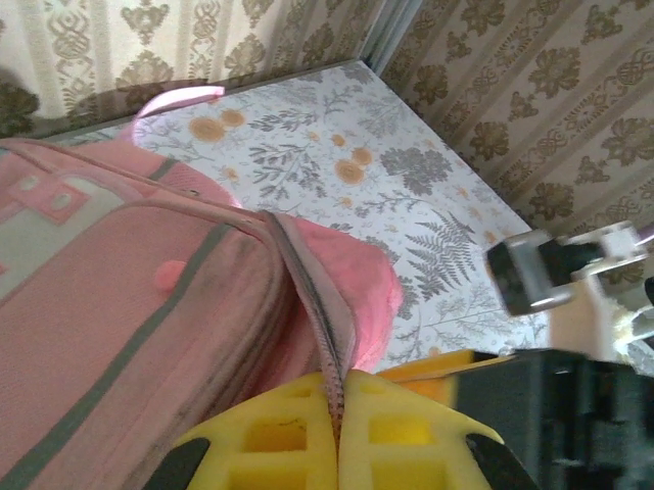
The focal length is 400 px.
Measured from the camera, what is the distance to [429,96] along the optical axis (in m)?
0.70

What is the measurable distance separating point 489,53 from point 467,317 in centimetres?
40.8

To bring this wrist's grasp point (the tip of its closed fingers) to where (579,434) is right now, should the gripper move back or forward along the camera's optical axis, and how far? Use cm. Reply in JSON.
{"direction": "forward", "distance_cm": 5.7}

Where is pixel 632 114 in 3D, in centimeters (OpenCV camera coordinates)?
(39.5, -17.1, 51.6)

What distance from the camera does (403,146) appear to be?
59.3cm

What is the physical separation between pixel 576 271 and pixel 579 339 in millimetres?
33

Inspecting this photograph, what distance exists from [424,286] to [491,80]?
14.52 inches

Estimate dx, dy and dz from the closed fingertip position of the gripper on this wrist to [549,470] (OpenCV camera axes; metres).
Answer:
(0.080, 0.049, 0.053)

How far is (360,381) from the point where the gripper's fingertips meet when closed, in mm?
12

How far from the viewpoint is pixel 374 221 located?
490mm

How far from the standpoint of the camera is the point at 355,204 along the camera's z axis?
492 millimetres

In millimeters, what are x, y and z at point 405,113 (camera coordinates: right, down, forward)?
(120, -213, 641)

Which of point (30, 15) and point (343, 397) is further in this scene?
point (30, 15)

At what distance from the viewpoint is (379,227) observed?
1.602ft

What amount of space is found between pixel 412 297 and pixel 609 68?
1.309 feet

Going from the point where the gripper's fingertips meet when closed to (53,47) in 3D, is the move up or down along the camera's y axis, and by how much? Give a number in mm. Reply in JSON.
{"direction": "up", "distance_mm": 207}

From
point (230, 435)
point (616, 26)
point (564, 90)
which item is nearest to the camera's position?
point (230, 435)

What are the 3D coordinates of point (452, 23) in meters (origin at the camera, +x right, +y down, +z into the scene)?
(0.191, -0.347, 0.618)

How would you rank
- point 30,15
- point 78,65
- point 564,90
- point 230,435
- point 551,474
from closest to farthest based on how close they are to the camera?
1. point 230,435
2. point 551,474
3. point 30,15
4. point 78,65
5. point 564,90

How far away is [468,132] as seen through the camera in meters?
0.68

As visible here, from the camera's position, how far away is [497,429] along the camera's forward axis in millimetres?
149

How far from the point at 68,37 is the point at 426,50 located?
52.6 cm

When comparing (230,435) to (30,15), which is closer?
(230,435)

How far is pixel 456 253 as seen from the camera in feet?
1.69

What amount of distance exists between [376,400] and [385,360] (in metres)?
0.34

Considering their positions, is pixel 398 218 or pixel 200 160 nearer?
pixel 200 160

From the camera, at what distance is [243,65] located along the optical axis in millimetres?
529
